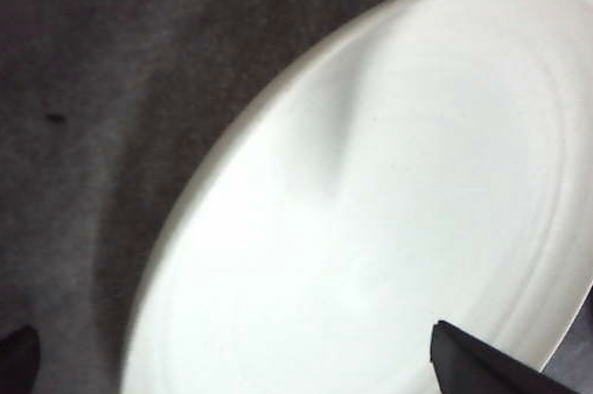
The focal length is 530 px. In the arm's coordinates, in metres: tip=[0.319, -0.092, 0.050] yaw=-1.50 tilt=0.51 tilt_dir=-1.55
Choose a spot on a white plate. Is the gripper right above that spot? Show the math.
White plate: pixel (409, 182)
Spot straight below the gripper: (198, 292)
Error right in the picture ≈ 0.076 m
Error up in the picture ≈ 0.019 m
Picture right, in the arm's axes = (cos(yaw), sin(yaw)) = (cos(-1.50), sin(-1.50)) = (0.071, -0.997)
Picture up, in the arm's axes = (-sin(yaw), cos(yaw)) = (0.997, 0.071)
Move = error right × picture right + error up × picture up = 0.076 × (0.071, -0.997) + 0.019 × (0.997, 0.071) = (0.024, -0.074) m
New position = tip + move = (0.319, -0.092) + (0.024, -0.074) = (0.343, -0.166) m
Distance to move = √(0.024² + (-0.074)²) = 0.078 m
Lined up (within 0.02 m)? 0.078 ≥ 0.02, so no
